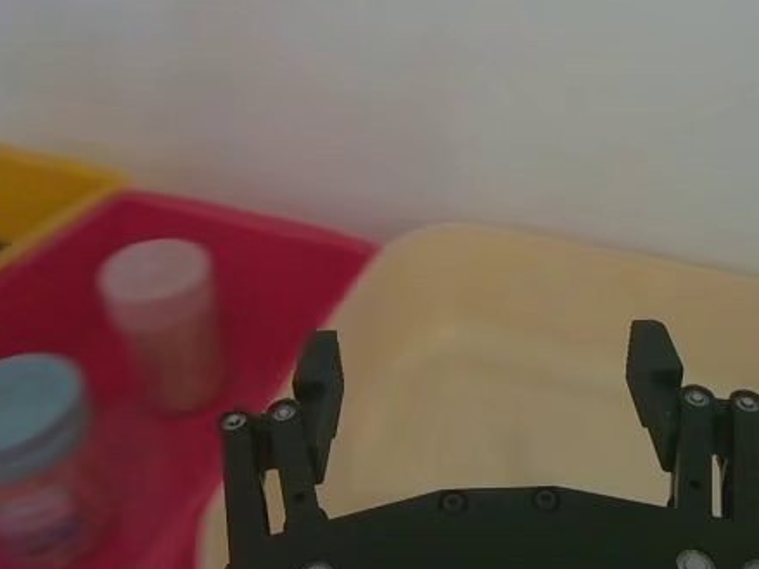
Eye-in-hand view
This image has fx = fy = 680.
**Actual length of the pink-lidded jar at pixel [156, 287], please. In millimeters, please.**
90 mm

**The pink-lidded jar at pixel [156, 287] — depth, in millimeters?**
320 mm

